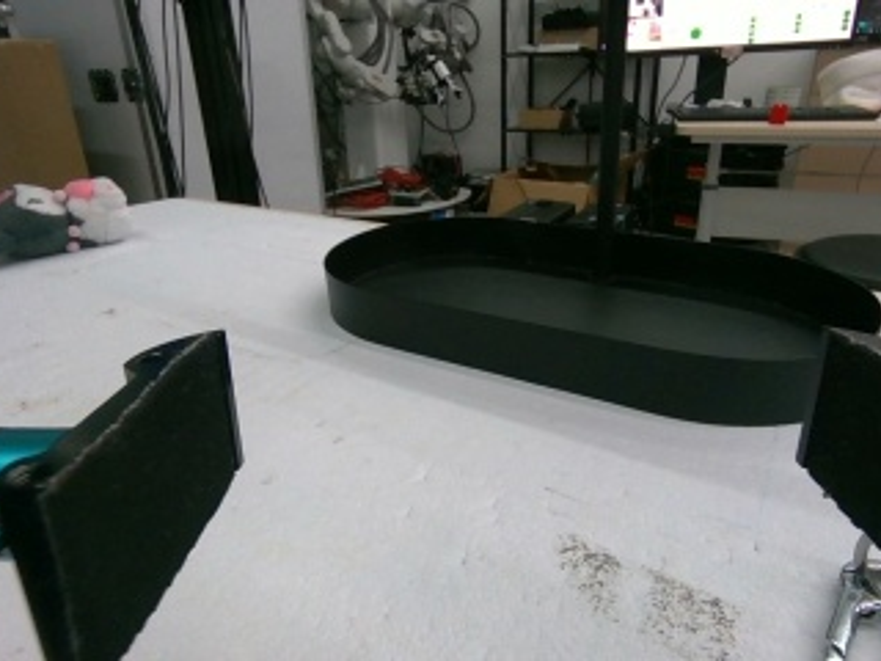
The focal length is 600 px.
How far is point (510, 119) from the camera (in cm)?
341.8
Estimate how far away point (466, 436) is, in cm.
23.5
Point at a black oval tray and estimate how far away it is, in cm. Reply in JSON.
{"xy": [505, 290], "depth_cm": 38.2}
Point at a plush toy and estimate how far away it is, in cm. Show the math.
Pixel: (34, 221)
Edges: (30, 187), (36, 255)
Size in the image = sqrt((36 - 30)^2 + (255 - 187)^2) = 68 px
Actual size ≈ 5.5 cm
Depth = focal length * actual size / size in the image = 600 * 5.5 / 68 = 48.5 cm
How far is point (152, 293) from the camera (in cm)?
40.2
